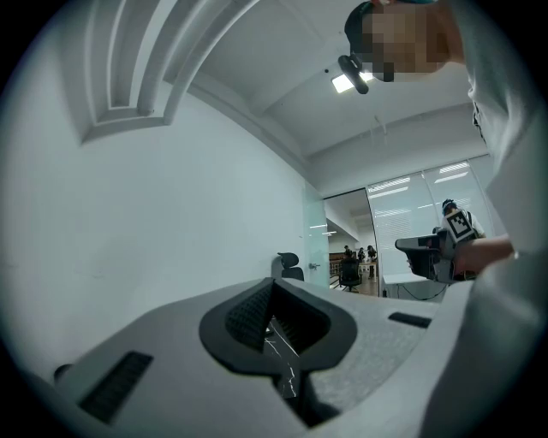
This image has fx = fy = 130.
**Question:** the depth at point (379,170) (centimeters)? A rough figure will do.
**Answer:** ~198 centimeters

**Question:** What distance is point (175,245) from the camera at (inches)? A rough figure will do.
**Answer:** ~27 inches

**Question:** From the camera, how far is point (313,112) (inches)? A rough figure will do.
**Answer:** ~73 inches

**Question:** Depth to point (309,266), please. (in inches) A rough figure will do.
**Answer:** ~67 inches

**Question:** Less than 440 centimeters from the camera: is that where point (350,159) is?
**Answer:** yep

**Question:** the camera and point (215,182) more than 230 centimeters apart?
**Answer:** nope

